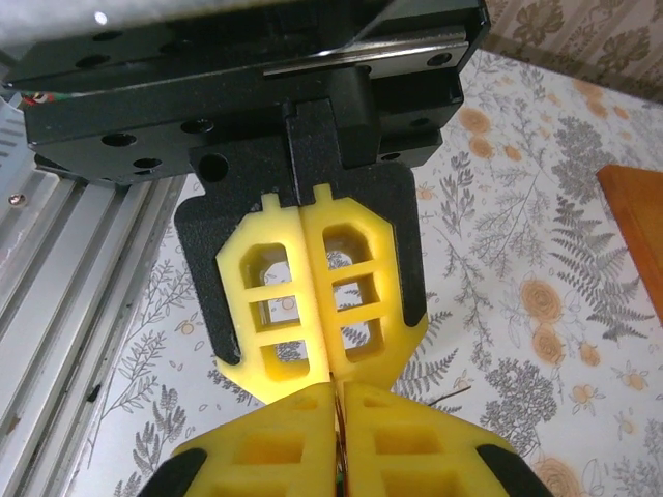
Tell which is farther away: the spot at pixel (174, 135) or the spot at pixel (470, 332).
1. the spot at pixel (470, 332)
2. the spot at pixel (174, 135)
1
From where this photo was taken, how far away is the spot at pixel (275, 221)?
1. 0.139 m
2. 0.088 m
2
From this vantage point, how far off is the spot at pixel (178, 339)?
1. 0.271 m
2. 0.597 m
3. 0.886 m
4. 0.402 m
1
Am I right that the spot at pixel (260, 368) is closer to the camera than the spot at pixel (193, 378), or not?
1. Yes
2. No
1
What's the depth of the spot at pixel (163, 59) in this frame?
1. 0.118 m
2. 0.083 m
2
